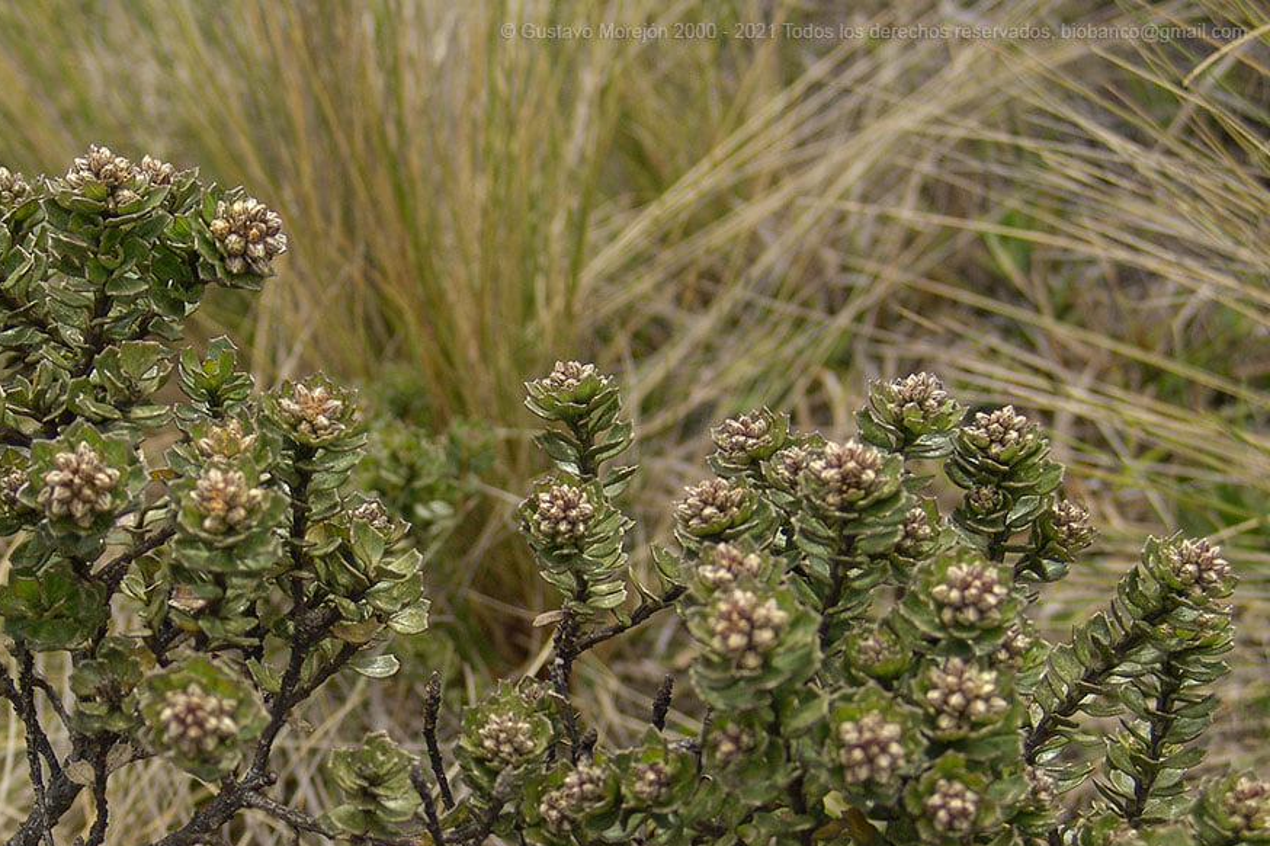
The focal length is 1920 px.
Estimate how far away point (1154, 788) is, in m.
0.391
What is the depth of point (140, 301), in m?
0.375
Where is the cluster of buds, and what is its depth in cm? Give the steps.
Pixel: (116, 176)
Endpoints: (66, 173), (172, 180)
Apparent span = √((172 − 66)² + (180 − 173)²) = 106 px
Physical span ≈ 2.0 cm
Depth = focal length × physical span ÷ apparent span = 1920 × 2.0 ÷ 106 = 36.2 cm
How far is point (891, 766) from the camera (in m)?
0.316
